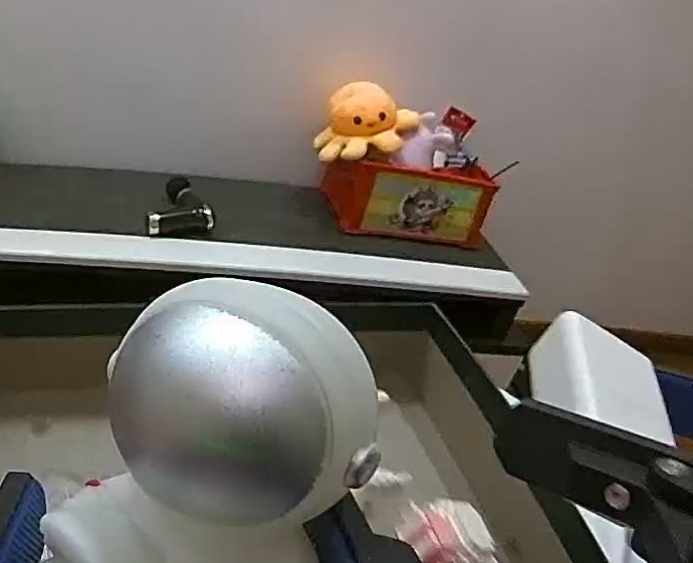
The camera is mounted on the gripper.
(1) Depth of pixel x=380, y=17 from the viewer? Round it.
Solution: 1.3 m.
(2) From the camera's viewpoint, is pixel x=145, y=424 closer in than pixel x=651, y=135? Reply YES or NO.
Solution: YES.
(3) Measure the straight-line distance from pixel x=644, y=141 to pixel x=145, y=424. Round it.
Solution: 1.9 m.
(4) Pixel x=164, y=134 is less than 0.86 m from camera, true? Reply YES or NO.
Solution: NO.
(5) Estimate how far from the lens pixel x=151, y=272 is. Round it.
Solution: 1.0 m.
(6) Depth estimate for pixel x=646, y=291, please. Round it.
Solution: 2.0 m.
(7) Tell me the distance from the viewpoint to pixel x=644, y=141. Round it.
Solution: 1.6 m.
